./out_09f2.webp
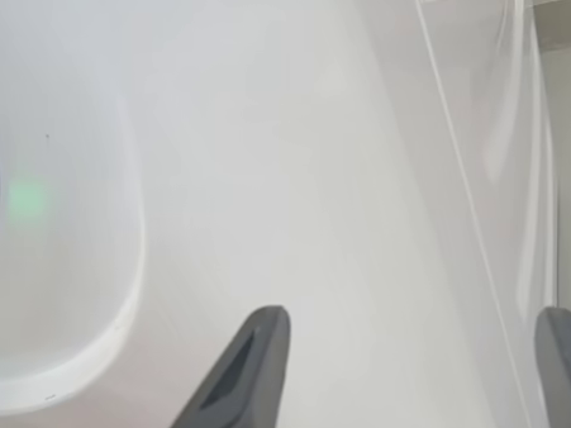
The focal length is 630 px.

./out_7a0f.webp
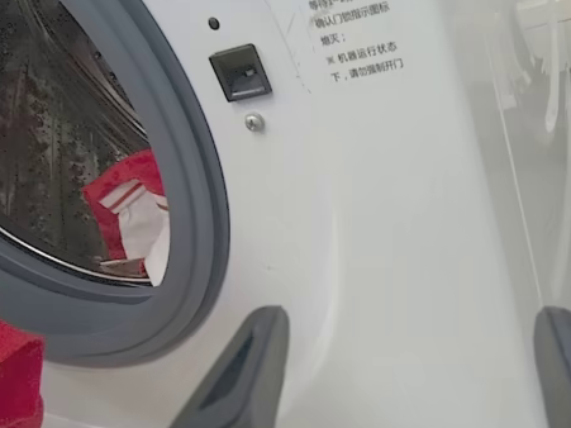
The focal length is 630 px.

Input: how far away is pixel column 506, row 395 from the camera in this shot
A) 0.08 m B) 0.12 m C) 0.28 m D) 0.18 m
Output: C
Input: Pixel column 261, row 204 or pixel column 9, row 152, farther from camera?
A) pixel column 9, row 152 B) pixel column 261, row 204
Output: A
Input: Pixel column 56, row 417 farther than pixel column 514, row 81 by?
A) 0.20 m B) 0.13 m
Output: A
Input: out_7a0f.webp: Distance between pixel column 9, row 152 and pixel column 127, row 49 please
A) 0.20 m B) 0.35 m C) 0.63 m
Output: B
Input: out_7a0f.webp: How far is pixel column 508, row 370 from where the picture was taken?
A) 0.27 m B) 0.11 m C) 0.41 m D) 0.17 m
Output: A
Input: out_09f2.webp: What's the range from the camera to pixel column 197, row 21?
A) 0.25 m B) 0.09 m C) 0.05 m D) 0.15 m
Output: D
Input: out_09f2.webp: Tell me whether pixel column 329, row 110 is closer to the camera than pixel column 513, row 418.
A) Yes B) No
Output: A
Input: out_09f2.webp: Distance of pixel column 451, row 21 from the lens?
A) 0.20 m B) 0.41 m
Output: A
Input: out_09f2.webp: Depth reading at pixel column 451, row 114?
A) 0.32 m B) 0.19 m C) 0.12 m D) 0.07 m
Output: B
